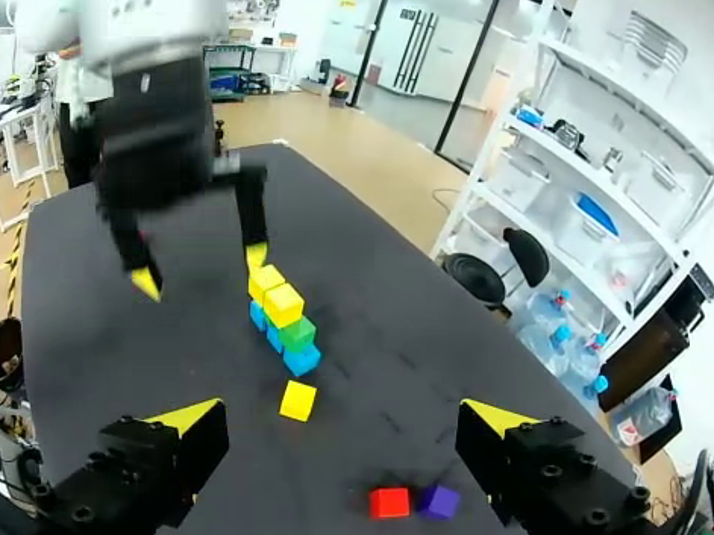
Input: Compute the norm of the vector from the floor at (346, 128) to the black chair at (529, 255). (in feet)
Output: 8.8
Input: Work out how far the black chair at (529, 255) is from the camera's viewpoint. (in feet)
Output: 3.9
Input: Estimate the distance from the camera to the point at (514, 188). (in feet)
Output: 4.6
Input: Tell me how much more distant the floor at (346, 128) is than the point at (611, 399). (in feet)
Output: 6.5
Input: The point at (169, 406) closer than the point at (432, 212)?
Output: yep
